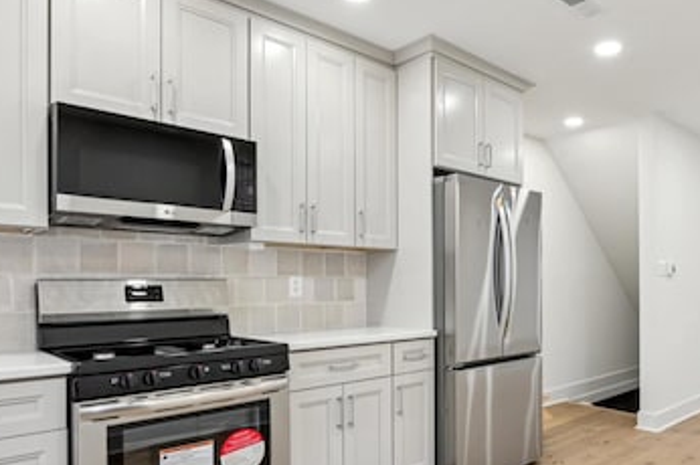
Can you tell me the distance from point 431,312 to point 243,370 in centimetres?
121

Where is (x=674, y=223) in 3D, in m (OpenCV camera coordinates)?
(2.85, -0.09, 4.64)

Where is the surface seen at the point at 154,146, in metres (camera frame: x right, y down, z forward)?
(-0.80, -0.35, 2.71)

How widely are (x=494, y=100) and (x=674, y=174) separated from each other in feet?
7.20

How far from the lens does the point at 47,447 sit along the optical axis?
2.10m

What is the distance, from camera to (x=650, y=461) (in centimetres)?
344

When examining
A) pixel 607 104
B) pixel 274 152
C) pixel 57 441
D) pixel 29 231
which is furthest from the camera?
pixel 607 104

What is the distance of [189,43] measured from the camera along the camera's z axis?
284 cm

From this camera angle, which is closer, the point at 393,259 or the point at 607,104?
the point at 393,259

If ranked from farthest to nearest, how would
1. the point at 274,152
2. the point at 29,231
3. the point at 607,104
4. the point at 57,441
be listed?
1. the point at 607,104
2. the point at 274,152
3. the point at 29,231
4. the point at 57,441

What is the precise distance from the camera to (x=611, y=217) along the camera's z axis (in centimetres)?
550

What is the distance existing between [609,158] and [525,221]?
1.98 m

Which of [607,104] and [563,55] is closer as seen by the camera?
[563,55]

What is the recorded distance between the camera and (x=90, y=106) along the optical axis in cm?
257

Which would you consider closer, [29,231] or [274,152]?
[29,231]

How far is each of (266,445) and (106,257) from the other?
111 cm

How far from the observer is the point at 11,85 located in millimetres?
2444

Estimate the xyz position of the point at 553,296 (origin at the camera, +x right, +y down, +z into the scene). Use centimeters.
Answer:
(199, 62, 529)

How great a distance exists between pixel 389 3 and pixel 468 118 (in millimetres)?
858

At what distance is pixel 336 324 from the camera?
11.5 feet

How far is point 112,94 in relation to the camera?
263cm

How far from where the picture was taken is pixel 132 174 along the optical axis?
2.63 metres

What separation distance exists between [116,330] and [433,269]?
63.2 inches
